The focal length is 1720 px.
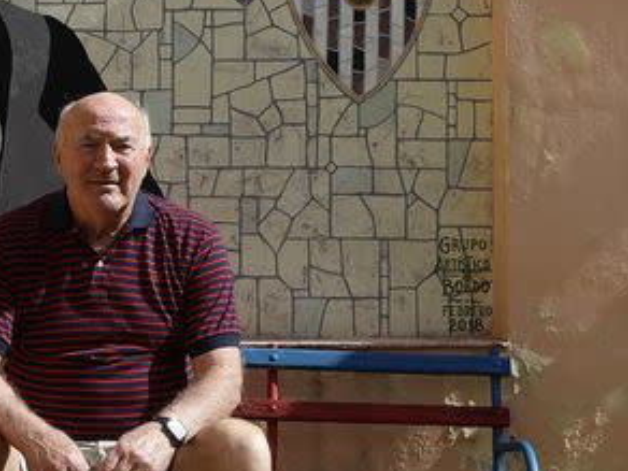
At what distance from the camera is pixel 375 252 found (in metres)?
5.41

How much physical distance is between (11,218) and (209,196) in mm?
1064

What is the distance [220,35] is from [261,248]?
0.68 m

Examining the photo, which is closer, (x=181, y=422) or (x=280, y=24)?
(x=181, y=422)

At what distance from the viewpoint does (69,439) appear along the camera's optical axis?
4184 millimetres

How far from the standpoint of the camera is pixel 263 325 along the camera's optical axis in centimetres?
540

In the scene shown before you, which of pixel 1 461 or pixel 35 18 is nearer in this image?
pixel 1 461

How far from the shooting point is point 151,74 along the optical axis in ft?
17.6

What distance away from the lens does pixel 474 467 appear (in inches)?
207

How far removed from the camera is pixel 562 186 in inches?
207

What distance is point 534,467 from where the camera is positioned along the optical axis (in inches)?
180

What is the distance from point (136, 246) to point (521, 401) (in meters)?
1.44

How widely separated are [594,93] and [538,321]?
707 millimetres

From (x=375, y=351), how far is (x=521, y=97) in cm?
88

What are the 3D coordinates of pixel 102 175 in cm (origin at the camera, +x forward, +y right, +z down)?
(431, -53, -15)

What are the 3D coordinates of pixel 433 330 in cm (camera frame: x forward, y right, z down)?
(543, 37, 30)

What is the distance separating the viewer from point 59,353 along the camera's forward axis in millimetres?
4330

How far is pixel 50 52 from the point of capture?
5.34 m

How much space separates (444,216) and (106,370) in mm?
1497

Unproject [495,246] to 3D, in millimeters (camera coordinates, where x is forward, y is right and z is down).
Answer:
(5411, 561, 33)

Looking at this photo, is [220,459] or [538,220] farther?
[538,220]
